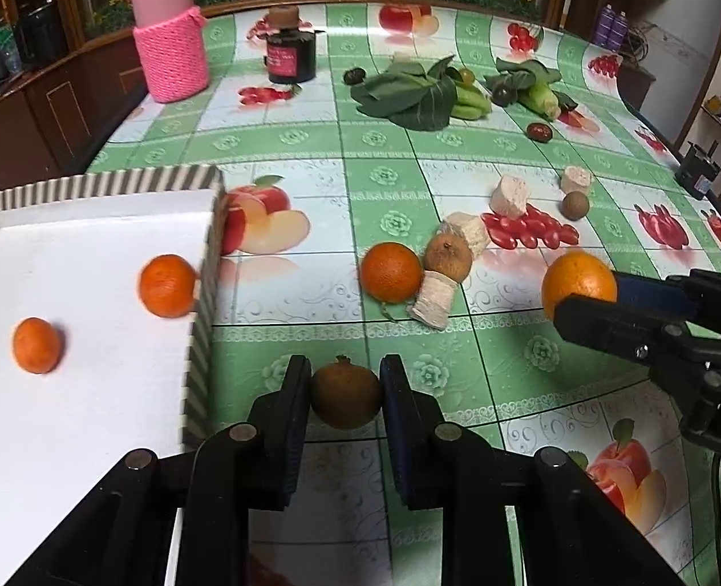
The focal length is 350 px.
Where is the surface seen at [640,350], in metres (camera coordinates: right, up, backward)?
(0.093, -0.020, -0.088)

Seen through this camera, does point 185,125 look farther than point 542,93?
No

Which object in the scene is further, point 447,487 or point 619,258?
point 619,258

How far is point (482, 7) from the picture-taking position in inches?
36.38

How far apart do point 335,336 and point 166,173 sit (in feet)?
0.47

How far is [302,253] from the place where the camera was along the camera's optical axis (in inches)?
7.94

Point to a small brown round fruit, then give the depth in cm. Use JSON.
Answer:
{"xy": [345, 392], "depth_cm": 10.7}

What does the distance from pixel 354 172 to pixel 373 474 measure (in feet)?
0.66

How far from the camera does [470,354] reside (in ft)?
0.56

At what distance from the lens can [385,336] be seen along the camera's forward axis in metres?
0.17

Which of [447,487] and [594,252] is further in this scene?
[594,252]

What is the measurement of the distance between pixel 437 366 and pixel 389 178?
0.14 meters

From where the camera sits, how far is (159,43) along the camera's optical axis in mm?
249

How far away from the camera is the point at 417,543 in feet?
0.39

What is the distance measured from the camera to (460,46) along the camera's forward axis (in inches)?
16.53

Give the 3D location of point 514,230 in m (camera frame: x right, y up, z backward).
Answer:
(0.106, 0.042, -0.224)

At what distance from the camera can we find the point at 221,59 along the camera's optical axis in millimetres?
389

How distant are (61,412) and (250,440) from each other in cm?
13.7
